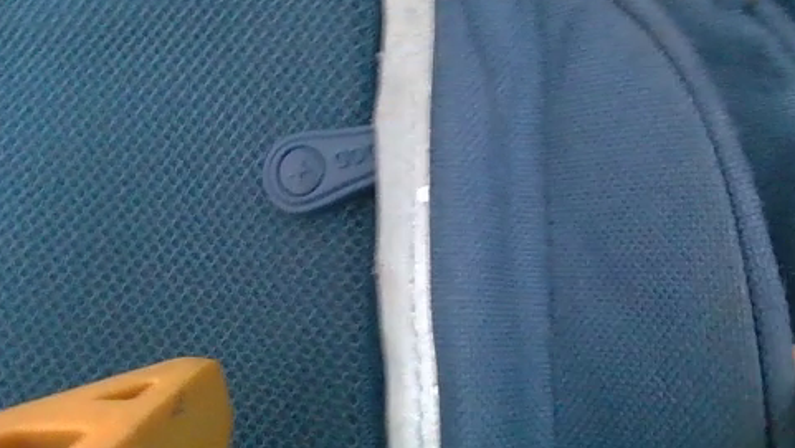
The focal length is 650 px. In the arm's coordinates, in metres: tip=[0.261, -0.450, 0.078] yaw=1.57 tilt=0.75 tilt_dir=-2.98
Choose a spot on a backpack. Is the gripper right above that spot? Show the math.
Backpack: pixel (486, 139)
Going straight down, the gripper lands at: (489, 387)
Gap right in the picture ≈ 0.001 m
Gap up in the picture ≈ 0.035 m
Picture right, in the arm's axes = (cos(yaw), sin(yaw)) = (cos(1.57), sin(1.57)) = (0.001, 1.000)
Picture up, in the arm's axes = (-sin(yaw), cos(yaw)) = (-1.000, 0.001)
Move = gap right · picture right + gap up · picture up = 0.001 · (0.001, 1.000) + 0.035 · (-1.000, 0.001) = (-0.035, 0.001) m
Goal = tip + move = (0.261, -0.450) + (-0.035, 0.001) = (0.226, -0.449) m
Distance to move = √((-0.035)² + 0.001²) = 0.035 m
Lined up (within 0.02 m)? 0.035 ≥ 0.02, so no
